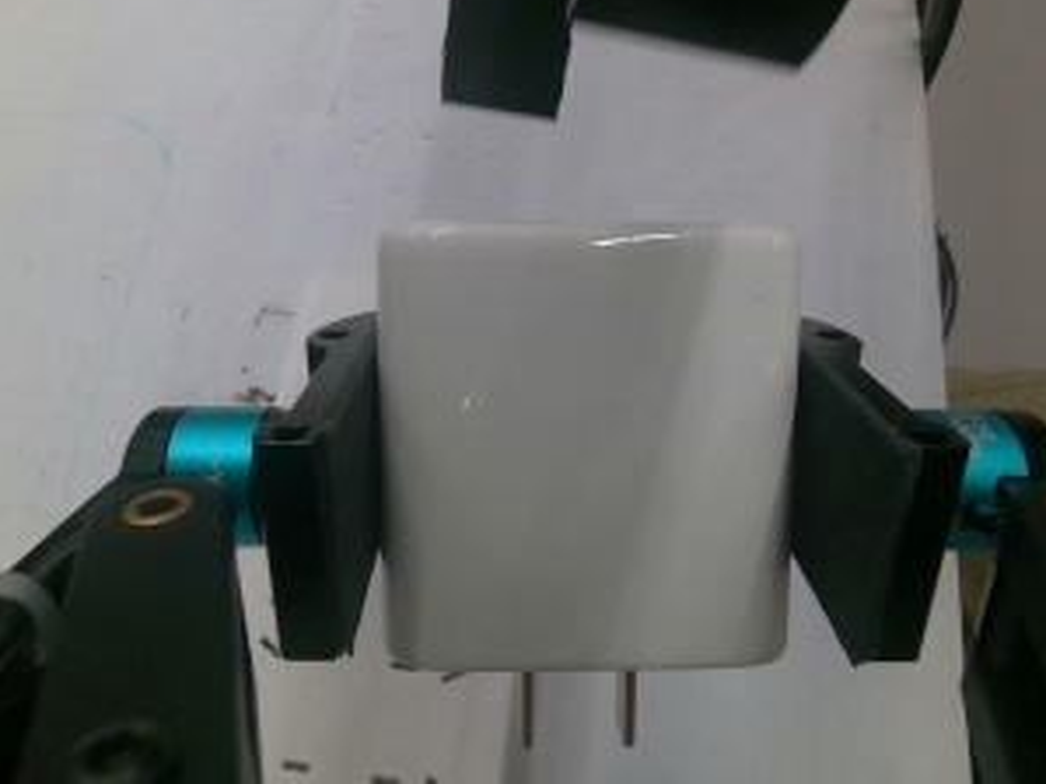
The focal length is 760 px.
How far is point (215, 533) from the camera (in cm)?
6.6
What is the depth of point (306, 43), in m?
0.328
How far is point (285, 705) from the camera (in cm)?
20.9
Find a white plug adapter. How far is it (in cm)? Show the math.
Position in the image: (585, 344)
Edges: (587, 229), (587, 666)
Apparent size = 666 - 229 = 437 px
Actual size: about 5.2 cm
Distance from the camera = focal length * actual size / apparent size = 760 * 5.2 / 437 = 9.0 cm
